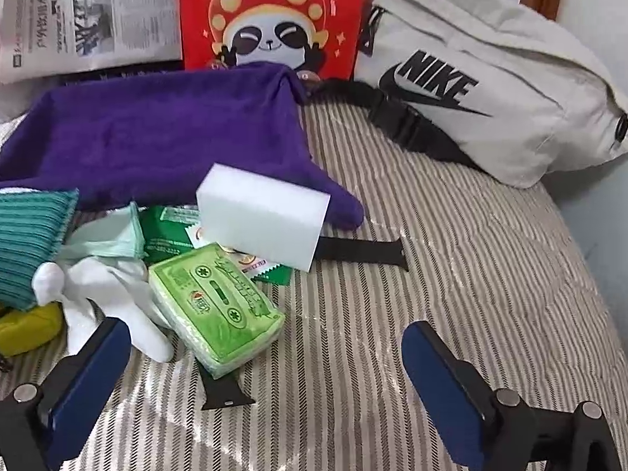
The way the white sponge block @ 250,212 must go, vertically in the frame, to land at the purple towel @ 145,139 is up.
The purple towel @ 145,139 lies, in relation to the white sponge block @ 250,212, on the left side of it in the image.
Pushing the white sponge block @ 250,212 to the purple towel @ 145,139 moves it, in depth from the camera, farther
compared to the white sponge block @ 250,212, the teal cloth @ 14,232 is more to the left in this shot.
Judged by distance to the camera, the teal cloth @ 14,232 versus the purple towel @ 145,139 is closer.
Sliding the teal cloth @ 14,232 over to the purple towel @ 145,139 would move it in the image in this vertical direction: up.
